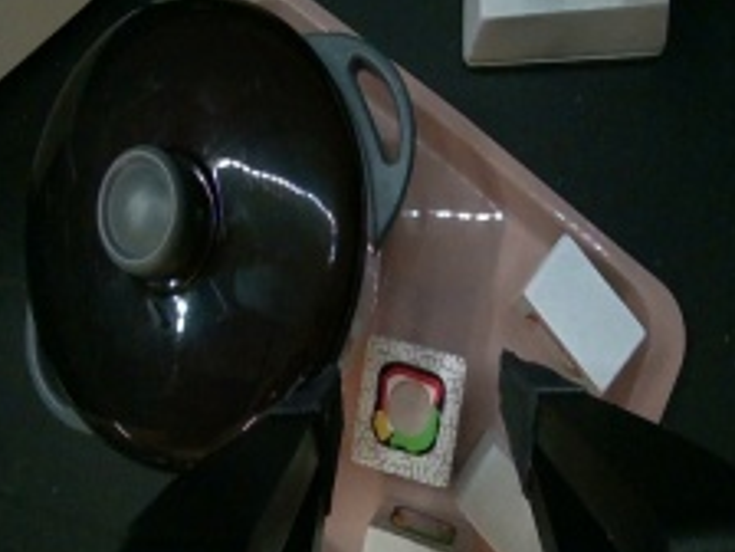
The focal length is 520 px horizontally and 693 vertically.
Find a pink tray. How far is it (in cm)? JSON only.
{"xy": [648, 369], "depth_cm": 19.6}
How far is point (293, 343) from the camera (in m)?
0.148
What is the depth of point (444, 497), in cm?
21.2
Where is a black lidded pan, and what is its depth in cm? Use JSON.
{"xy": [188, 218], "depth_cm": 13.8}
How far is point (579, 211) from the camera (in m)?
0.210
